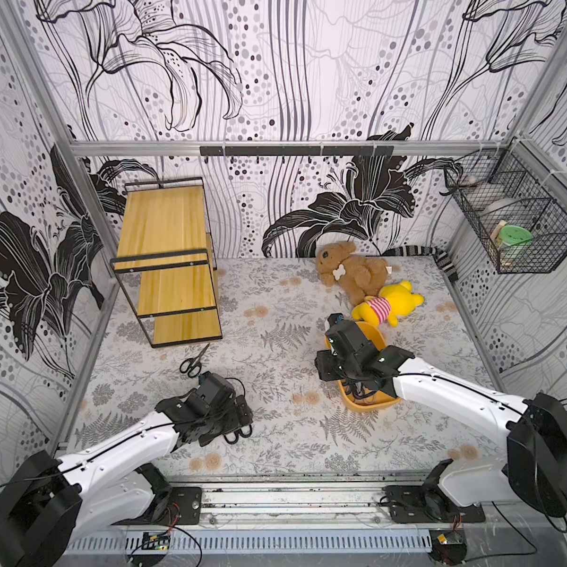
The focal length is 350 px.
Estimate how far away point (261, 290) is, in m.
1.152
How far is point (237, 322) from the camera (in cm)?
106.7
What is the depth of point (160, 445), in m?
0.556
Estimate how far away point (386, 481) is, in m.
0.785
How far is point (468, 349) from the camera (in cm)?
100.5
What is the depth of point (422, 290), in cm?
115.2
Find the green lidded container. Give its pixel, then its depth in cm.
(511, 235), 80.9 cm
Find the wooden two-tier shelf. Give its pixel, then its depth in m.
(169, 279), 0.949 m
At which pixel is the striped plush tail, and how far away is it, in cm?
(444, 262), 123.3 cm
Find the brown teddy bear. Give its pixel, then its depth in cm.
(360, 278), 103.4 cm
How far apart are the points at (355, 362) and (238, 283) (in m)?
0.609
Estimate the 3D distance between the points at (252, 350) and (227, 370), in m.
0.094
